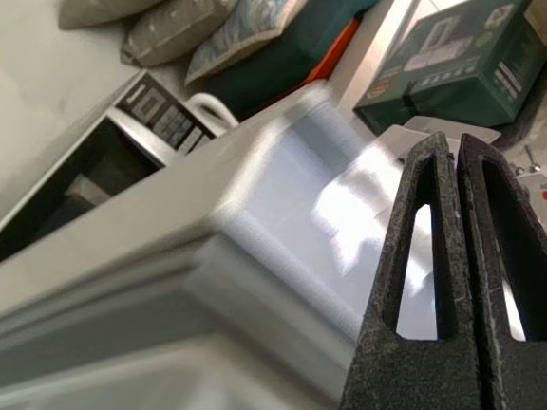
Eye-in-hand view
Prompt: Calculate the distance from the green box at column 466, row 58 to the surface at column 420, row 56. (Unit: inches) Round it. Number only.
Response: 5

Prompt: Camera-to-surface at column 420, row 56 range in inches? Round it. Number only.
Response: 35

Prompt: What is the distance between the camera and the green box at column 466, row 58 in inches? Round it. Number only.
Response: 30

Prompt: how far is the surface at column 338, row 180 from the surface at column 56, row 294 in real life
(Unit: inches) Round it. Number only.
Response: 5

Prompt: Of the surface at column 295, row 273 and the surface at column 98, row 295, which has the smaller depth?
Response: surface at column 295, row 273

